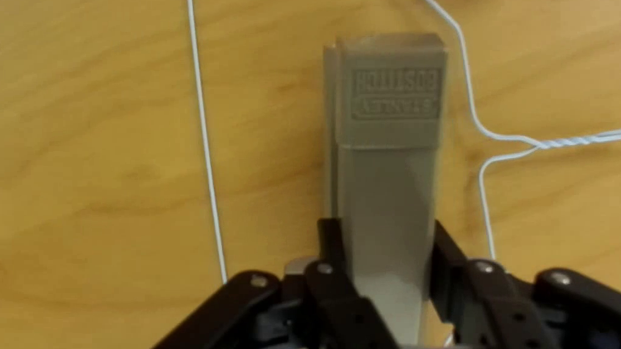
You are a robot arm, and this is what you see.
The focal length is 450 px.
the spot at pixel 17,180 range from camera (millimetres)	219
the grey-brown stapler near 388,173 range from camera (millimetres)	140
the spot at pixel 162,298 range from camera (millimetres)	212
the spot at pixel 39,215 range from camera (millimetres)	218
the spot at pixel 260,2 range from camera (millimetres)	212
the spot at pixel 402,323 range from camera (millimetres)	152
